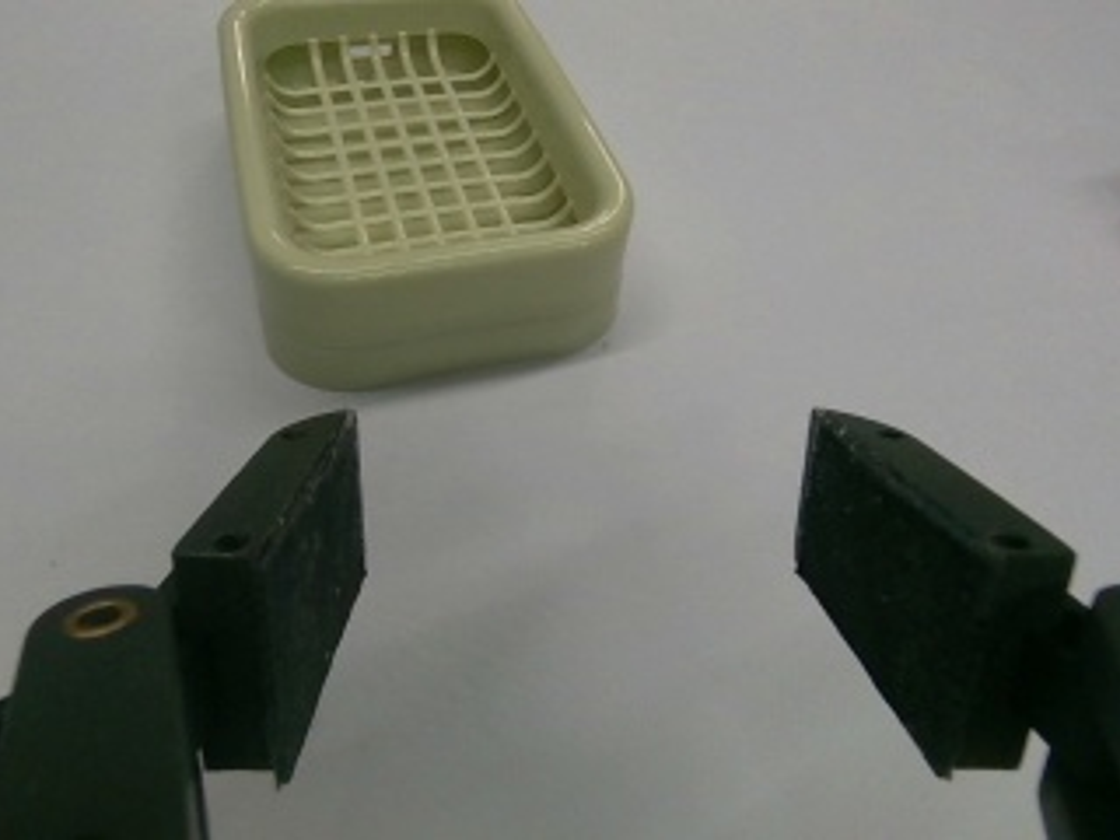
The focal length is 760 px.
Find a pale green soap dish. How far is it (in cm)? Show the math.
Position in the image: (439, 201)
Edges: (246, 204), (601, 143)
Apparent span = √((601 - 246)² + (204 - 143)²) = 360 px
True span ≈ 8.3 cm
Distance = focal length · true span / apparent span = 760 · 8.3 / 360 = 17.5 cm
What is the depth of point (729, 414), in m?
0.176
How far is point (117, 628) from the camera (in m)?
0.065
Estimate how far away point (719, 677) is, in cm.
14.0
